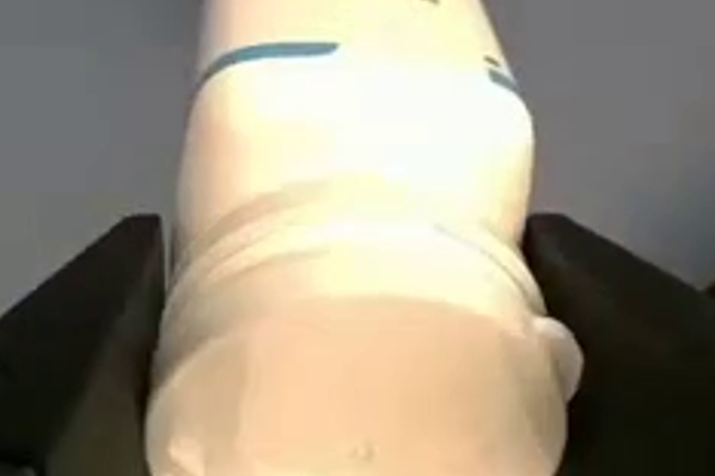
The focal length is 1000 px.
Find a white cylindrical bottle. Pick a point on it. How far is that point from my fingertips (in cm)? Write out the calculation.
Where the fingertips would meet: pixel (374, 269), depth ≈ 10.9 cm
White cylindrical bottle: pixel (365, 367), depth ≈ 8.5 cm
Ahead = object depth - fingertip depth = 8.5 - 10.9 = -2.4 cm
Right of the fingertips ≈ -0.3 cm
Down from the fingertips ≈ 0.4 cm
Total distance = √(ahead² + right² + down²) = √((-2.4)² + (-0.3)² + 0.4²) = 2.5 cm
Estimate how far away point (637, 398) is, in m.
0.080
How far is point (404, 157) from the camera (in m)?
0.096
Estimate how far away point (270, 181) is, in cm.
9.5
